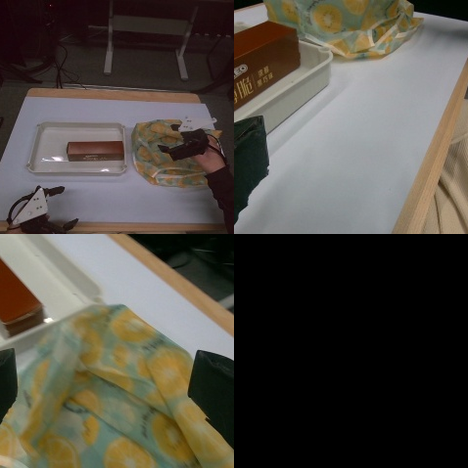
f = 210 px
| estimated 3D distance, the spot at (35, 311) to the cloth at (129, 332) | 103 millimeters. |
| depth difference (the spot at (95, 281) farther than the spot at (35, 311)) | 77 millimeters. |
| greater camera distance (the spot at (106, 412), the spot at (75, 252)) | The spot at (75, 252). |
